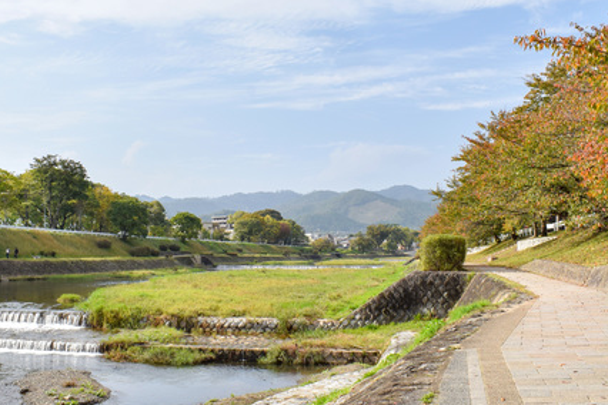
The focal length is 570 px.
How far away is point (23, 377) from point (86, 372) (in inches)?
63.4

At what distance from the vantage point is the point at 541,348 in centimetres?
841

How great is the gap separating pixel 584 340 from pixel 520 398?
3.87m

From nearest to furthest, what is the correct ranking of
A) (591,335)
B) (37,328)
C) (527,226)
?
(591,335) → (37,328) → (527,226)

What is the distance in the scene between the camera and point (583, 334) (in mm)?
9507

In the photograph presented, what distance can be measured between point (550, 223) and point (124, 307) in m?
35.4

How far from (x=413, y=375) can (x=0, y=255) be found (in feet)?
202

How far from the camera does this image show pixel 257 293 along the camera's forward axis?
93.8 feet

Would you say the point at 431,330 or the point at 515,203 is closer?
the point at 431,330

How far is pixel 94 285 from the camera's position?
136 ft

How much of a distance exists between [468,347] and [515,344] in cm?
67

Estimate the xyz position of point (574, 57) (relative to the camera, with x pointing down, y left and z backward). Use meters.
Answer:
(-2.22, -4.09, -9.00)

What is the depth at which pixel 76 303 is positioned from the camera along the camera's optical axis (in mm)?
27662

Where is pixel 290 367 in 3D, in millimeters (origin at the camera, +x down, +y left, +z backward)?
(4602, 423, -16428)

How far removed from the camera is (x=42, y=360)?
56.8ft

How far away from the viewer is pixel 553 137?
2395 cm

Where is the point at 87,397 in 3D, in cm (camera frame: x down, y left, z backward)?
(441, 492, -1290)

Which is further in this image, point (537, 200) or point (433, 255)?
point (537, 200)

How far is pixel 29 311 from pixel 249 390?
14.3 metres

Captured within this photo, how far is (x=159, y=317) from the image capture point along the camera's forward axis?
21.5 metres

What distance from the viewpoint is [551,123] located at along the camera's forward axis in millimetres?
23402

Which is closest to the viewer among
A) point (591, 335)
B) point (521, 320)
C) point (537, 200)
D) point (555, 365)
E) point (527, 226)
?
point (555, 365)

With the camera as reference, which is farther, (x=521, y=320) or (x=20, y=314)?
(x=20, y=314)
